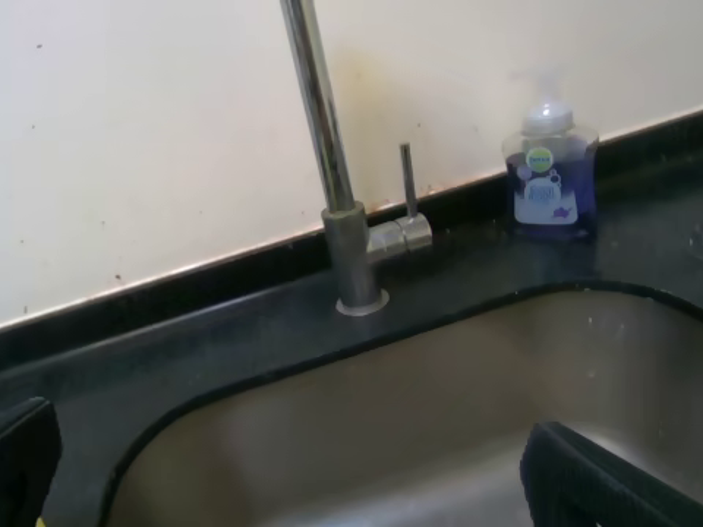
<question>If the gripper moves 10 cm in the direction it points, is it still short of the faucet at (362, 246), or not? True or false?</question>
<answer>true</answer>
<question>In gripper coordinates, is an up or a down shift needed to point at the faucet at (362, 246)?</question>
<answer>down</answer>
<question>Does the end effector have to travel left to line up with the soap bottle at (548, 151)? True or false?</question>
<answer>false</answer>
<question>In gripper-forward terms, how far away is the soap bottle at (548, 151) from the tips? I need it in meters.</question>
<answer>0.367</answer>
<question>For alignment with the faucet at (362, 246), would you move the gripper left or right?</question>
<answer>right</answer>
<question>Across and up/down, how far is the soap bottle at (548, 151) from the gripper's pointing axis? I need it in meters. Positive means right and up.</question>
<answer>0.229, -0.039</answer>
